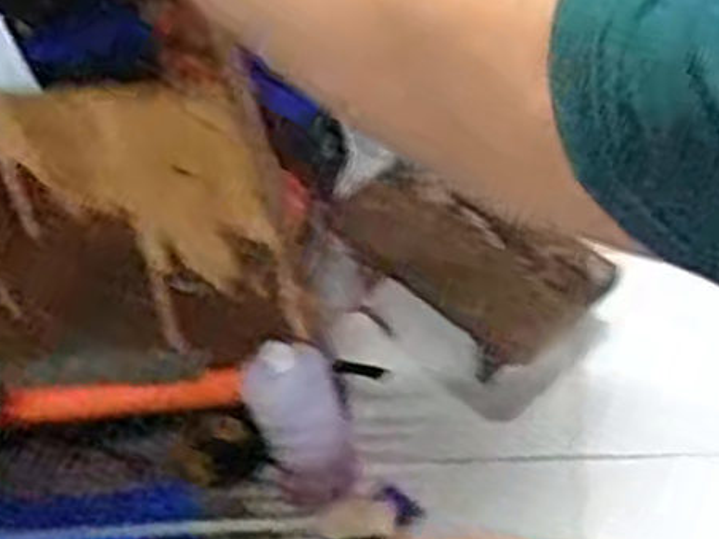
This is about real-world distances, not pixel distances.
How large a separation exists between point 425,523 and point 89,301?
1.358 ft

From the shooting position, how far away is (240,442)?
1.334 metres

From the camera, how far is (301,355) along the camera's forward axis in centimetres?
114.1

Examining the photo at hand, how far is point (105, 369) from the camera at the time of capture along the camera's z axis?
124.0 centimetres

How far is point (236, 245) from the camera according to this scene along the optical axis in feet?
3.556

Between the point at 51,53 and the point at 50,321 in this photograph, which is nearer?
the point at 51,53

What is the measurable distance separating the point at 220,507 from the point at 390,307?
302mm

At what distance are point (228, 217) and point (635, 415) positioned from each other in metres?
0.516

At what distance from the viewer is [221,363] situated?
1221mm

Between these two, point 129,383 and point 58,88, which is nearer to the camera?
point 58,88

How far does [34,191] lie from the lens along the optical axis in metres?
1.086

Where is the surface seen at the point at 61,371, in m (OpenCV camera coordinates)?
(-0.292, 0.101, 1.245)

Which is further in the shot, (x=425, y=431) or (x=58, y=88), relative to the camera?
(x=425, y=431)

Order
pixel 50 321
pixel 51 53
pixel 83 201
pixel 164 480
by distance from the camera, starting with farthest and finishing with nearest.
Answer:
pixel 164 480 > pixel 50 321 > pixel 83 201 > pixel 51 53

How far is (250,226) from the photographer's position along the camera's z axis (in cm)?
107.0

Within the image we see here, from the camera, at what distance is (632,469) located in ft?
4.112

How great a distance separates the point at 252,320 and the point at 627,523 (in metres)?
0.473

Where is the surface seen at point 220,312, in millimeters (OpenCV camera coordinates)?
(-130, 41, 1166)

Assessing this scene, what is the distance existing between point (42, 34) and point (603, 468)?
2.394ft

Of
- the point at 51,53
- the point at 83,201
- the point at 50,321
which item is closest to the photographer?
the point at 51,53

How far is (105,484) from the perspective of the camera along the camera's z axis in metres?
1.345

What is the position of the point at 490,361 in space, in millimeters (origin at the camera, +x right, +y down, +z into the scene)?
(166, 115, 1417)

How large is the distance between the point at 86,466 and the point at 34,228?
34.3 centimetres
